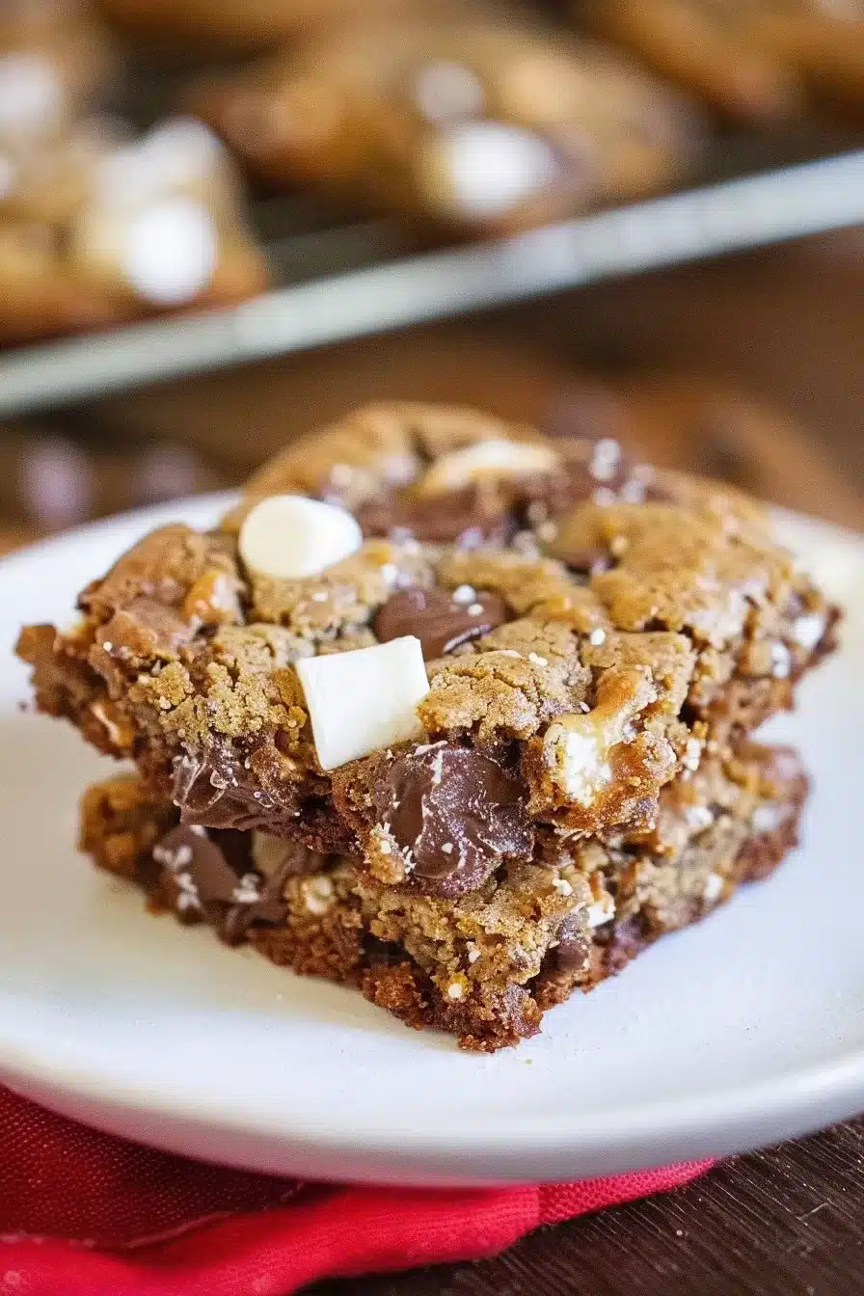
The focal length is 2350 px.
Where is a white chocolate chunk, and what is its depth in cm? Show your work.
Position in the image: (487, 464)
Endpoints: (419, 482), (553, 450)
Size in the image = sqrt((553 - 419)^2 + (482 - 450)^2) = 138 px
Real size ≈ 1.4 cm
Distance = focal length * real size / size in the image = 2350 * 1.4 / 138 = 23.8 cm
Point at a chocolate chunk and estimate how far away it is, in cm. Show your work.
Position in the image: (453, 817)
Endpoints: (392, 764), (526, 858)
Size in the image = sqrt((526 - 392)^2 + (858 - 764)^2) = 164 px
Real size ≈ 1.3 cm
Distance = focal length * real size / size in the image = 2350 * 1.3 / 164 = 18.6 cm
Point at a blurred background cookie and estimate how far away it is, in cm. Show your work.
Position in the image: (455, 120)
Endpoints: (191, 100), (696, 135)
Size in the image = sqrt((696 - 191)^2 + (135 - 100)^2) = 506 px
Real size ≈ 8.6 cm
Distance = focal length * real size / size in the image = 2350 * 8.6 / 506 = 39.9 cm
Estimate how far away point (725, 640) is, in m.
0.21
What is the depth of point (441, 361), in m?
0.39
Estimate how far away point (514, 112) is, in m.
0.39
